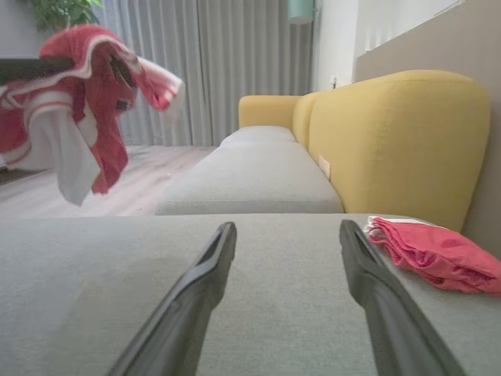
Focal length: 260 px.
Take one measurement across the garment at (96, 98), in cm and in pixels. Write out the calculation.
Physical span ≈ 16.0 cm
Endpoints: (36, 169), (135, 54)
Span in pixels = √((135 - 36)² + (169 - 54)²) = 152 px
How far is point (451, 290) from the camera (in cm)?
32.1
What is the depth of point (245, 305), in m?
0.28
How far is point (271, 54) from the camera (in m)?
3.53
